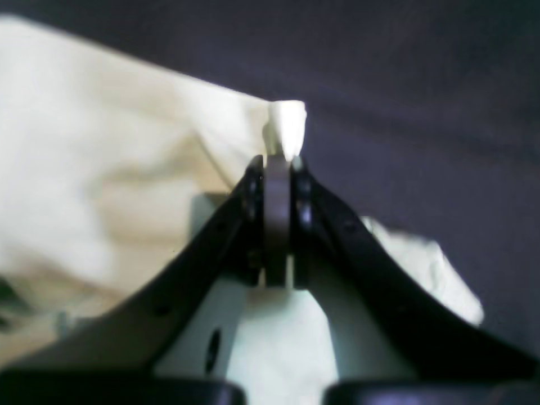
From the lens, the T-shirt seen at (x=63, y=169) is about 5.6 inches away.
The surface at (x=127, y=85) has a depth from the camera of 5.4 inches.
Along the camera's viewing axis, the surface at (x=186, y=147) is 5.7 inches out.
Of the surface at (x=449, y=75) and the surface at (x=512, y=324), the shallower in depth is the surface at (x=449, y=75).
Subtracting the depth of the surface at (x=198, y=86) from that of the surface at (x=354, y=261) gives -2.8 inches.
